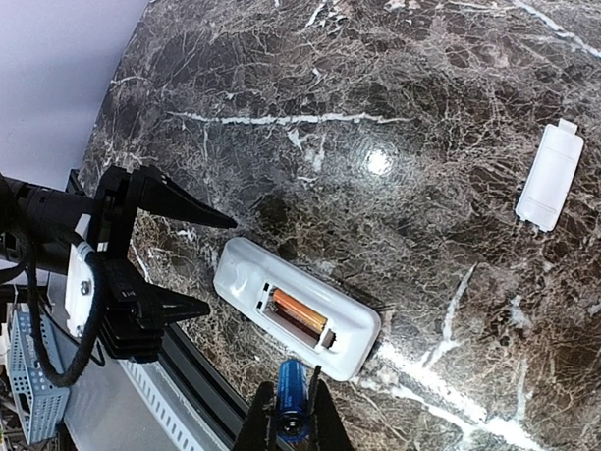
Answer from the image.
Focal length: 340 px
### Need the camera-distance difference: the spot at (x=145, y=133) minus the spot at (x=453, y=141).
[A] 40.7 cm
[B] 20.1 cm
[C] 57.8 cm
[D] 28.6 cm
B

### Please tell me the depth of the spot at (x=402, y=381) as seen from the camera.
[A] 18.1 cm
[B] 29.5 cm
A

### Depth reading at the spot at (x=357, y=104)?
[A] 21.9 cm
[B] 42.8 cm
A

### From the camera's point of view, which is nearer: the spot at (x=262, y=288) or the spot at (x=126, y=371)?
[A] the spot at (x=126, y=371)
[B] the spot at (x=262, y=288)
B

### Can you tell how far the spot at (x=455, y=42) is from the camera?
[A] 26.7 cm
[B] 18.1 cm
B

